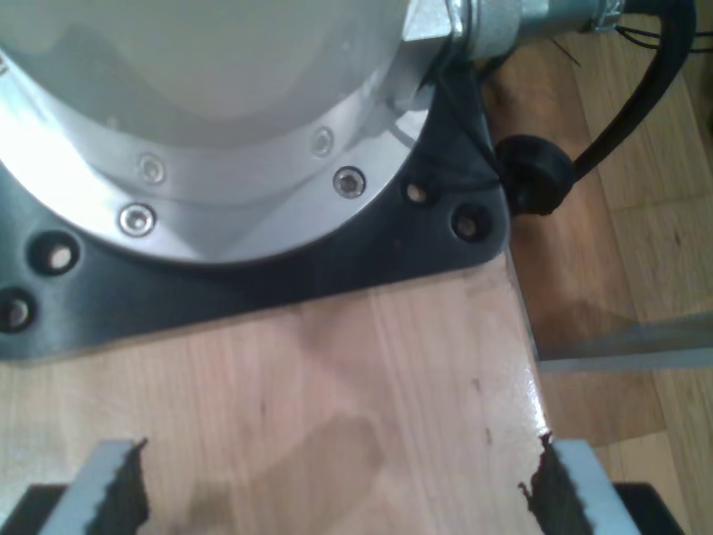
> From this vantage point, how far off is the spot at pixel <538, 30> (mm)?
160 mm
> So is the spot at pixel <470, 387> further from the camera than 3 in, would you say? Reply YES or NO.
YES
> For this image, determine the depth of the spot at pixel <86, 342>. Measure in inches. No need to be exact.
7 in
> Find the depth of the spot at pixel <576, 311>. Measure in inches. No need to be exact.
38 in
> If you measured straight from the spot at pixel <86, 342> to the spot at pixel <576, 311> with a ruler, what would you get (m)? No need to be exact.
0.89 m
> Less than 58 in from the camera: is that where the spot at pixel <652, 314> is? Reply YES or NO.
YES
